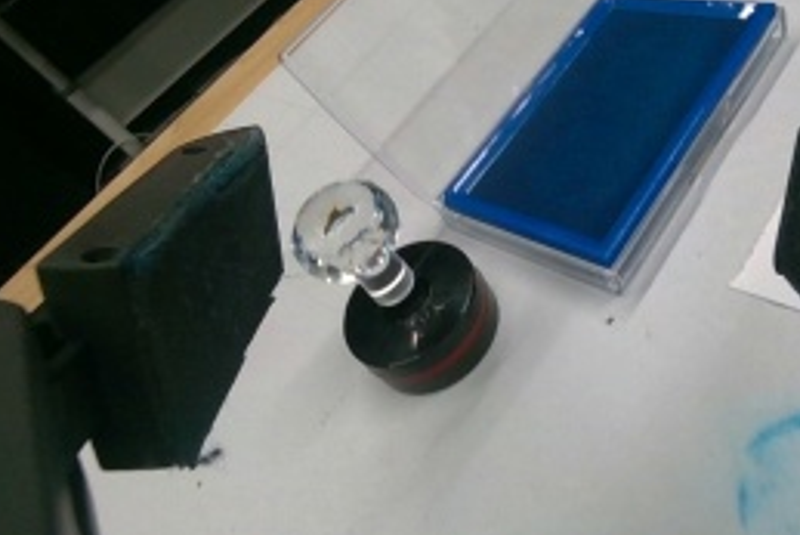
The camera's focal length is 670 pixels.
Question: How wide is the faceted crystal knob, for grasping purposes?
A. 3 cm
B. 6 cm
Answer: A

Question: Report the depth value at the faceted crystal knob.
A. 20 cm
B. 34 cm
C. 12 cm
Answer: A

